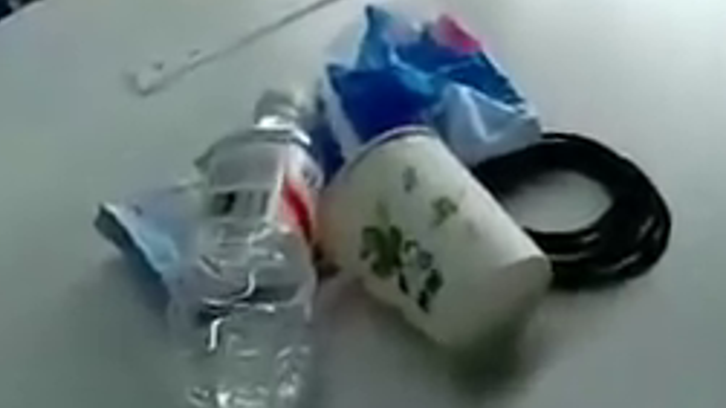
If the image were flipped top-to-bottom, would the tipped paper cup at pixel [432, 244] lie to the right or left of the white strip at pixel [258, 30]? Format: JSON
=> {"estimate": "right"}
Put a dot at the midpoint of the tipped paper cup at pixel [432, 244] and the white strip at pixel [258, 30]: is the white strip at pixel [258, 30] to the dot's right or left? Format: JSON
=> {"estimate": "left"}
